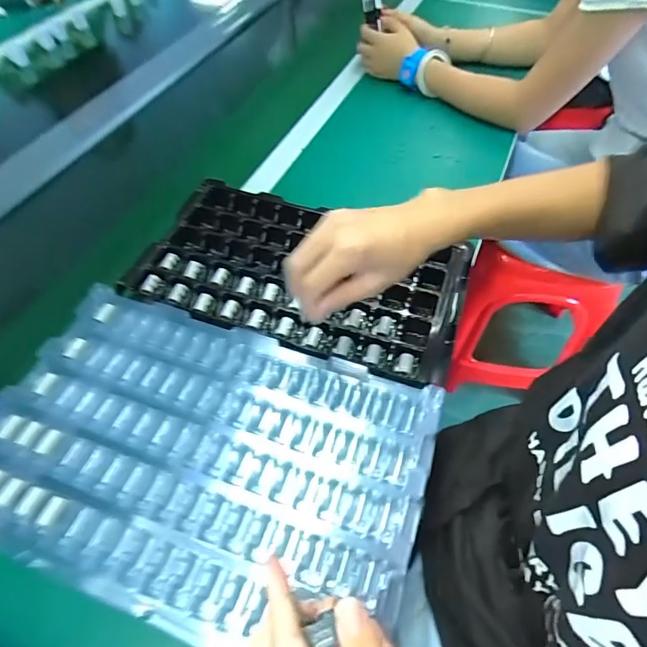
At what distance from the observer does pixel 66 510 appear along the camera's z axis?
32.6cm

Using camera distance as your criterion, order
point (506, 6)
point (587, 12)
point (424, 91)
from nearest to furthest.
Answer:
point (587, 12), point (424, 91), point (506, 6)

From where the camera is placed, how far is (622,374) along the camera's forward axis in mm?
224

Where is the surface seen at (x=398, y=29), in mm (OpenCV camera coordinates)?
(135, -530, 767)

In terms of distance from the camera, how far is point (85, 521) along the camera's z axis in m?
0.327

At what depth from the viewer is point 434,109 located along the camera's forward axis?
723 millimetres

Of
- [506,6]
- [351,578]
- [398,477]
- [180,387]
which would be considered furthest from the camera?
[506,6]

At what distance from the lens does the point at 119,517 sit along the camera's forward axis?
33.2 cm

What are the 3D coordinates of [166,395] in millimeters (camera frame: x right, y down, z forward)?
(-145, 66, 391)

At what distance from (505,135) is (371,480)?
588 mm

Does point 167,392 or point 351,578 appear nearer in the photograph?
point 351,578

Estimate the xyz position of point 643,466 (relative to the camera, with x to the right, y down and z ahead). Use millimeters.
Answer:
(144, 65, 192)

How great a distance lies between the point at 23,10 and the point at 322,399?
1342mm

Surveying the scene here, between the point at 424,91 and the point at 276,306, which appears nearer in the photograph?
the point at 276,306

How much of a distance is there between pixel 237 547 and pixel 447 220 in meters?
0.303

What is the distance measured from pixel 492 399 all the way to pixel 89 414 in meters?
1.036

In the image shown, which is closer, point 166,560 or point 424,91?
point 166,560

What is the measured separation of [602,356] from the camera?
0.298 m

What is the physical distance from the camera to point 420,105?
727 mm

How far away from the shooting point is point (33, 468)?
0.343 meters

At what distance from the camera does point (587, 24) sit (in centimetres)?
52.1

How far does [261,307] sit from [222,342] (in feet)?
0.218

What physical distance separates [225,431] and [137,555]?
0.353 feet
